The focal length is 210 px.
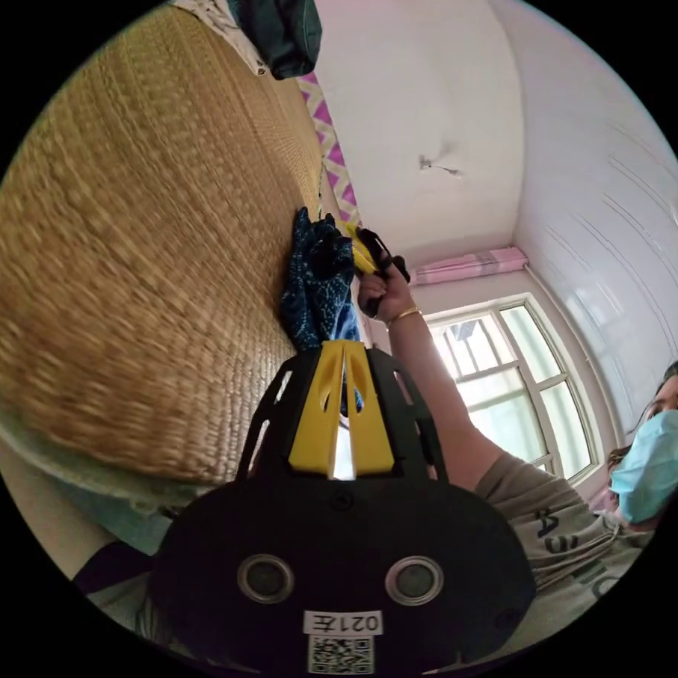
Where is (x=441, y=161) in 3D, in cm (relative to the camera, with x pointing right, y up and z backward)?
(101.8, 179.7, -153.5)

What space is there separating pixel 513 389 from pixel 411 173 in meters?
2.464

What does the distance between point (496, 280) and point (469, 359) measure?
1.182 meters

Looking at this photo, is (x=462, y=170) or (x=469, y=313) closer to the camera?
(x=462, y=170)

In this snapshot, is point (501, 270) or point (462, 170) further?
point (501, 270)

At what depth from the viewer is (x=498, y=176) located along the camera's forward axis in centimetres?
152.9

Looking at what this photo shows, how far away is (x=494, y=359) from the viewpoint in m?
1.950

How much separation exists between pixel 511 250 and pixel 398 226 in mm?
1687

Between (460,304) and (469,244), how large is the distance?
0.926m

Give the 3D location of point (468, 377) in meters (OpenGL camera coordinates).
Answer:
(1.341, -0.396, -1.934)

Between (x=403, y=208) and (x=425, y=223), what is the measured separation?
34.9 cm

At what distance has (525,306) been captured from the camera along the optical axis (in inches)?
82.82

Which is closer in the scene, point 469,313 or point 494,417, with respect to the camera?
point 494,417

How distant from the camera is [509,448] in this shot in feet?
4.737

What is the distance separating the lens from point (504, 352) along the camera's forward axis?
1.931 m

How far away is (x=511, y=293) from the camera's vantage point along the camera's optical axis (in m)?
2.086

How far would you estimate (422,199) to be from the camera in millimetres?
1930

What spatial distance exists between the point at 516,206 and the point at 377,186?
75.29 inches

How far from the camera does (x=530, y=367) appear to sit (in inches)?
68.46

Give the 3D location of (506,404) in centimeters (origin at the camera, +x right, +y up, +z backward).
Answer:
(168.2, -66.5, -166.6)

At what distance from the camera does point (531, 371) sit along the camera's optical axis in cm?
171.4
